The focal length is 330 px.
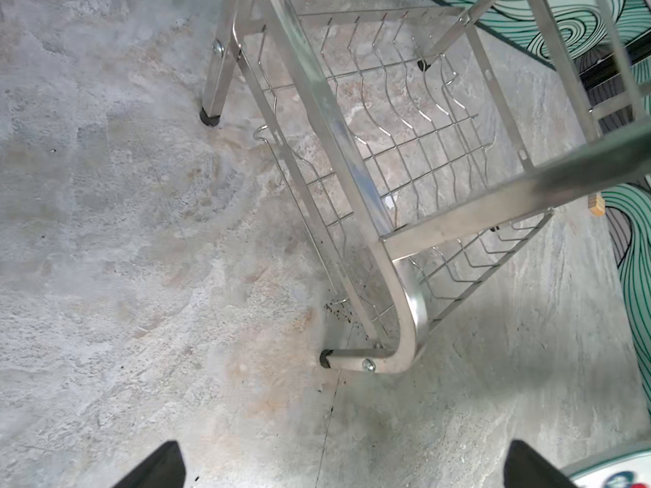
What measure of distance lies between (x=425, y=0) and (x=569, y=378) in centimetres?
57.0

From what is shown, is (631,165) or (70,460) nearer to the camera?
(631,165)

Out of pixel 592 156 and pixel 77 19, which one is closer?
pixel 592 156

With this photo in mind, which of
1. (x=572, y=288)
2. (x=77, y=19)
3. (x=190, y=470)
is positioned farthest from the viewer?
(x=572, y=288)

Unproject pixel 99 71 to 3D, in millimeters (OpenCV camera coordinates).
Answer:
(-171, -122, 273)

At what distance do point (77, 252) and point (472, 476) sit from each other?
0.42m

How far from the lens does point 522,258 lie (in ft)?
1.57

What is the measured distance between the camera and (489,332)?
41.1 cm

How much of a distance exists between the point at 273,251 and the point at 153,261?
0.09 m

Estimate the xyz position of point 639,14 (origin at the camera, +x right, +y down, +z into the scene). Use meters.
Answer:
(0.582, -0.397, 0.608)

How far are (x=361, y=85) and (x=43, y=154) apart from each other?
0.30m

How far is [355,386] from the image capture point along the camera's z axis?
31.0 cm

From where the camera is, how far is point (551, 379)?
448 millimetres

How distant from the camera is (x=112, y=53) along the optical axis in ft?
0.92

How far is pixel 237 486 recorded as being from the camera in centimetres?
24.7

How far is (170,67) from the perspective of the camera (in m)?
0.30

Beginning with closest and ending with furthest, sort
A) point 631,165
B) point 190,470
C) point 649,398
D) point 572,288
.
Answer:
point 631,165
point 190,470
point 572,288
point 649,398

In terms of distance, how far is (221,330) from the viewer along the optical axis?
0.881 ft

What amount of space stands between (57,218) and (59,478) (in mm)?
154

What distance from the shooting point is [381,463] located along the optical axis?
30.3 centimetres

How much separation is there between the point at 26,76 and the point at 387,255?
27.6 centimetres

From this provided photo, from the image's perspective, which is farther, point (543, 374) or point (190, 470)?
point (543, 374)

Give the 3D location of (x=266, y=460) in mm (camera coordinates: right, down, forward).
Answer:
(-46, 161, 260)
